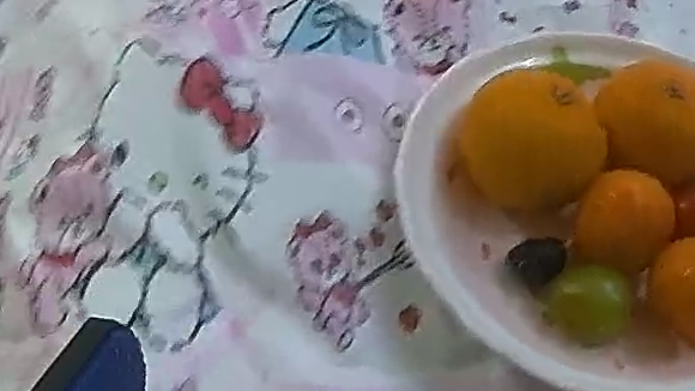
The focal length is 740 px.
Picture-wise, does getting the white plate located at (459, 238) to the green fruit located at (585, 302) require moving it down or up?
Down
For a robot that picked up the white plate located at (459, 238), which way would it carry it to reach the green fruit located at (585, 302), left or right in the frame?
Right
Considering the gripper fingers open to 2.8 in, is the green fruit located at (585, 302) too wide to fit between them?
No
